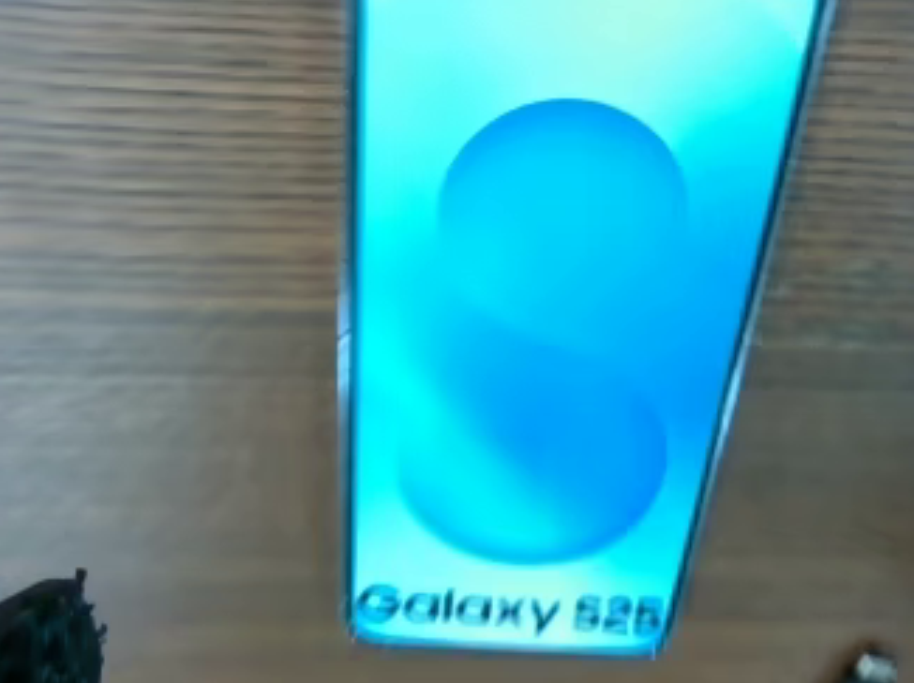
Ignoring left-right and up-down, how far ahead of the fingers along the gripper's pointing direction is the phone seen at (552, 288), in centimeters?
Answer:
7.2cm
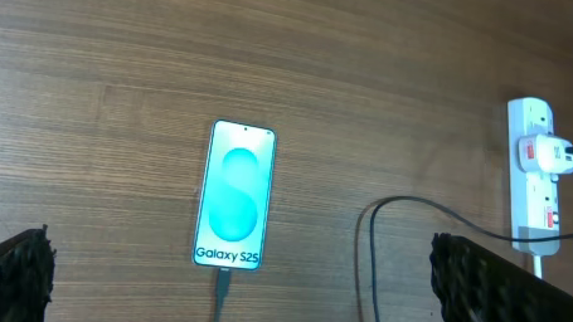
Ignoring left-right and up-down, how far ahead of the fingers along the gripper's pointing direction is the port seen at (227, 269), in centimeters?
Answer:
22.5cm
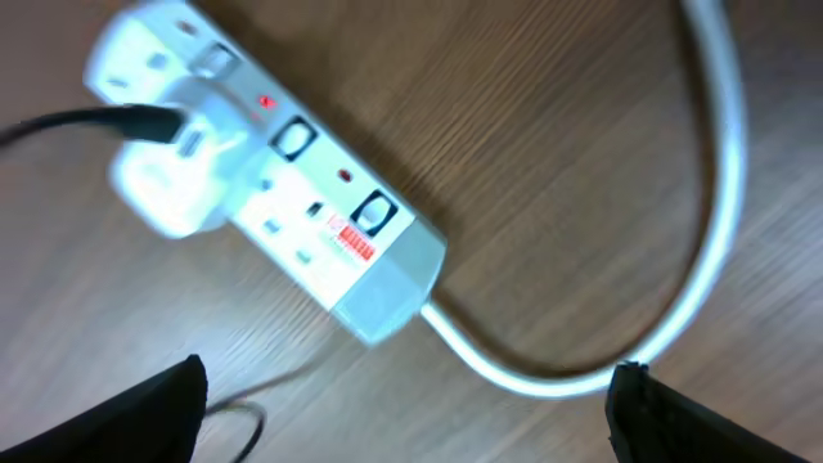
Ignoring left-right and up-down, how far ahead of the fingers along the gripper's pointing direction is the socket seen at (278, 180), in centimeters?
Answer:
13.3cm
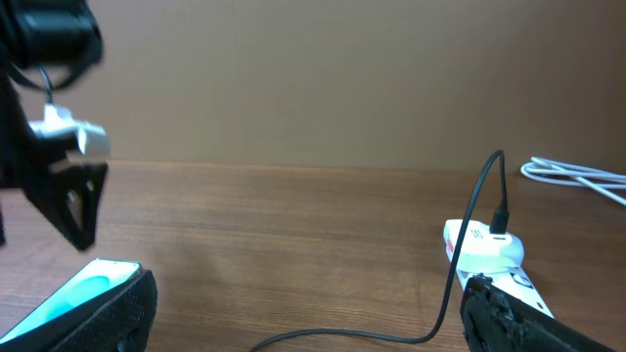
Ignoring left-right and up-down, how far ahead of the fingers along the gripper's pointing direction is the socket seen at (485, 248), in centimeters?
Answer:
19.1cm
